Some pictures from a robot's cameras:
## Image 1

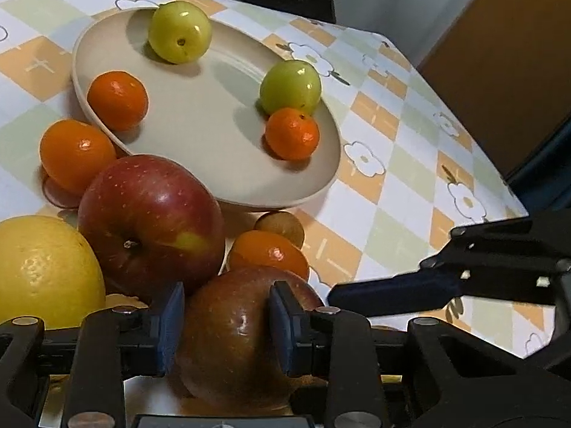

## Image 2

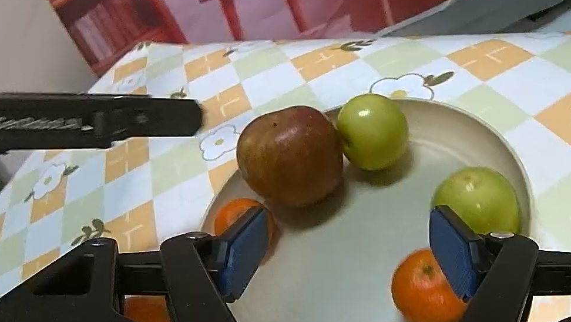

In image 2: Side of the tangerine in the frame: right.
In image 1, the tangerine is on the left.
